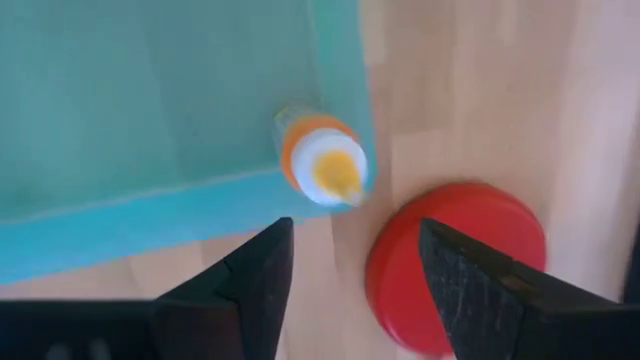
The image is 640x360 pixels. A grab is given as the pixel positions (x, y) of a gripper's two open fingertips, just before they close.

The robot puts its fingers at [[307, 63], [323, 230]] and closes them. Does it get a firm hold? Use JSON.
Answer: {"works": true}

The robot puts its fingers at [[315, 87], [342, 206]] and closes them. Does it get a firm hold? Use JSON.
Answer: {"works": true}

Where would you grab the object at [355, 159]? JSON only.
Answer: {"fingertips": [[265, 193], [366, 112]]}

